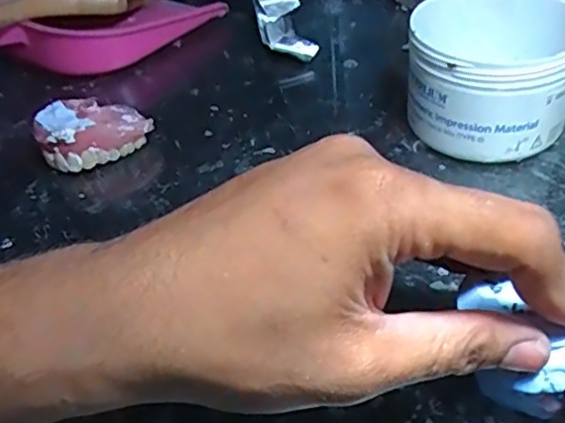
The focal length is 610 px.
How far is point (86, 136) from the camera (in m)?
0.337
